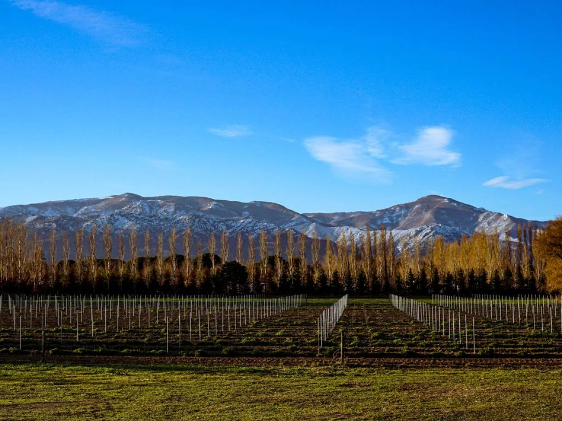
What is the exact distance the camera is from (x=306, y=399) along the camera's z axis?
1199 centimetres

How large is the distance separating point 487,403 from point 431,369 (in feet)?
17.9

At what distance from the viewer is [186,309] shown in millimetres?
46125

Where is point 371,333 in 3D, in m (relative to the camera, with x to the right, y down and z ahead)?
(3.94, 5.39, 26.95)

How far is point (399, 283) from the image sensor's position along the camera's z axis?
78125 millimetres

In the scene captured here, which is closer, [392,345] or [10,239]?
[392,345]

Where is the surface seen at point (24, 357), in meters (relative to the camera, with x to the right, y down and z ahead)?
(-8.28, 4.75, 19.91)

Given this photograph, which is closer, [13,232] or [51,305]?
[51,305]

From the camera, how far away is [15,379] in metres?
14.7

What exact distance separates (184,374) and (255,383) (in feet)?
8.15

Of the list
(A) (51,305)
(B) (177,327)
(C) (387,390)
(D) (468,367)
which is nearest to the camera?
(C) (387,390)

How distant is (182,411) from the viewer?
10828 mm

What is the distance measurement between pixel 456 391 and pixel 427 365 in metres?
5.19

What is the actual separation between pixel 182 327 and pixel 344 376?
1699 cm

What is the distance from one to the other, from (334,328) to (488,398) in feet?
58.3

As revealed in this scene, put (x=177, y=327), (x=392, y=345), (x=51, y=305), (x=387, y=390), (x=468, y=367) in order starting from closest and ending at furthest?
(x=387, y=390) < (x=468, y=367) < (x=392, y=345) < (x=177, y=327) < (x=51, y=305)

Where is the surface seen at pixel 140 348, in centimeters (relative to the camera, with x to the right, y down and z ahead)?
(-513, 503, 2252)

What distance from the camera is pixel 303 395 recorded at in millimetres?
12352

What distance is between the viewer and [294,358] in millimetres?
19531

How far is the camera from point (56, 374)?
15539 millimetres

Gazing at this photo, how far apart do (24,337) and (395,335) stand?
15.7 m

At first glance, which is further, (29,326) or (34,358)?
(29,326)

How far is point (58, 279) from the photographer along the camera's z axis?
7375 cm
